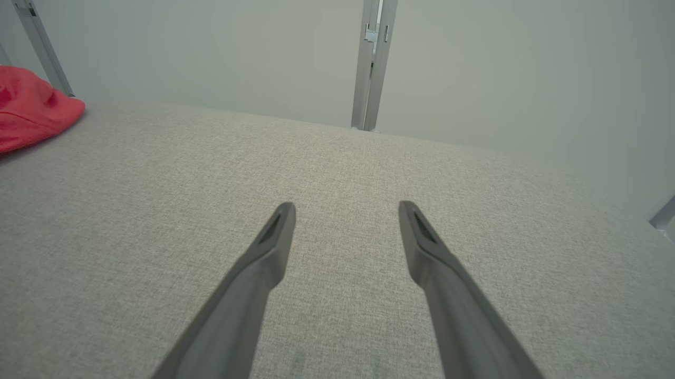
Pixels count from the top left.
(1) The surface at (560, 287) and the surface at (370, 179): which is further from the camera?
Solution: The surface at (370, 179) is the more distant one.
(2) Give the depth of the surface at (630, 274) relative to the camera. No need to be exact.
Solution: Approximately 23 centimeters.
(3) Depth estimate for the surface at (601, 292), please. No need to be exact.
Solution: Maybe 21 centimeters.
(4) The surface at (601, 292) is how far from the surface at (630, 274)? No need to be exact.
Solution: approx 5 centimeters
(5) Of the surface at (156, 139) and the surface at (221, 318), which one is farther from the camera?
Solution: Looks like the surface at (156, 139).
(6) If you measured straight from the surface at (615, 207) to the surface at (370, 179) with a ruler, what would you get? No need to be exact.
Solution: It's about 32 centimeters.
